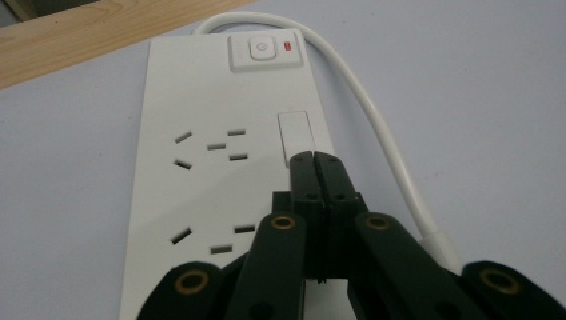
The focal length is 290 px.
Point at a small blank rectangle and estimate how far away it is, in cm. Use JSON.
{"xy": [295, 136], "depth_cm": 13.0}
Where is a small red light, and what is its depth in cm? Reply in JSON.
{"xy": [287, 46], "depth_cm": 15.7}
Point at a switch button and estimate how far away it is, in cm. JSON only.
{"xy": [262, 48], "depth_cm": 15.4}
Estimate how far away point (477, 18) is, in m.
0.223
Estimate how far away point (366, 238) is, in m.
0.067
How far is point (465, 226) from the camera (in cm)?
13.8
